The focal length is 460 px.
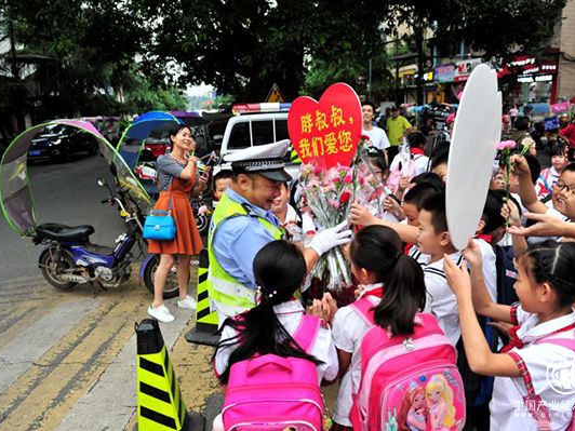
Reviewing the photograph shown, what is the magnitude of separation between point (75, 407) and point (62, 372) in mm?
559

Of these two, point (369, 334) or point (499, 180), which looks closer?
point (369, 334)

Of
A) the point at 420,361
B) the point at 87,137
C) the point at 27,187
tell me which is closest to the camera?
the point at 420,361

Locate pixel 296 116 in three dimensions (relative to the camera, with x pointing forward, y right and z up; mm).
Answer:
(2765, 56, 598)

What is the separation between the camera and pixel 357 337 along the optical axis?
175 centimetres

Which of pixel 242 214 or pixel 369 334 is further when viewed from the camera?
pixel 242 214

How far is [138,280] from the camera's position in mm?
5323

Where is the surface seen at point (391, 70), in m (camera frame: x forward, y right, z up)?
(32.21, 7.34, 10.19)

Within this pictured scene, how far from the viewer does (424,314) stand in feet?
5.67

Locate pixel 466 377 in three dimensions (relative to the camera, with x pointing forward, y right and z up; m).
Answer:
(2.25, 0.88, -0.80)

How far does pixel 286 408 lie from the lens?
151 centimetres

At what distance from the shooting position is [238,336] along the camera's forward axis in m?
1.67

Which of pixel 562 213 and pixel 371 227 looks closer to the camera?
pixel 371 227

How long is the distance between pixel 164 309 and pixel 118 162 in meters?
1.49

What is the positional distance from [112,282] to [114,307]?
0.90 ft

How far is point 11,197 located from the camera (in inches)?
192

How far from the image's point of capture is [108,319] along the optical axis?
4.43 meters

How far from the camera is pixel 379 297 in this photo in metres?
1.75

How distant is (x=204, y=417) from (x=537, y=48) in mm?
12229

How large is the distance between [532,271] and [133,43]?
1226 centimetres

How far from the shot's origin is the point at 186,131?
13.2ft

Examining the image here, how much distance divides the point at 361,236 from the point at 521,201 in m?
1.34

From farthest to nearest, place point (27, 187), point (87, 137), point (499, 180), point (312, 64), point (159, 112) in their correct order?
1. point (87, 137)
2. point (312, 64)
3. point (159, 112)
4. point (27, 187)
5. point (499, 180)
